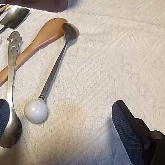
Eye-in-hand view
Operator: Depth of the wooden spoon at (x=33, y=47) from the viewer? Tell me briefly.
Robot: The camera is separated from the wooden spoon at (x=33, y=47) by 18.4 centimeters.
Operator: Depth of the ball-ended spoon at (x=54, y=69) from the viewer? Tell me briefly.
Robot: The camera is separated from the ball-ended spoon at (x=54, y=69) by 16.9 centimeters.
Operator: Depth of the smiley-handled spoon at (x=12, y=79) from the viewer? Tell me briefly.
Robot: The camera is separated from the smiley-handled spoon at (x=12, y=79) by 16.4 centimeters.
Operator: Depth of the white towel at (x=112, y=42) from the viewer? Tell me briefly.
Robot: The camera is separated from the white towel at (x=112, y=42) by 20.6 centimeters.
